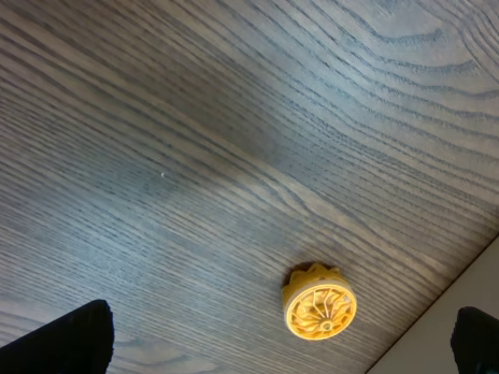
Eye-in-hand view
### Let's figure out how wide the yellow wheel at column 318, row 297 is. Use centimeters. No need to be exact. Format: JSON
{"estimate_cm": 5}

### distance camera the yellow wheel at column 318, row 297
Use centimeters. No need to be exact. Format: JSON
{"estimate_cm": 24}

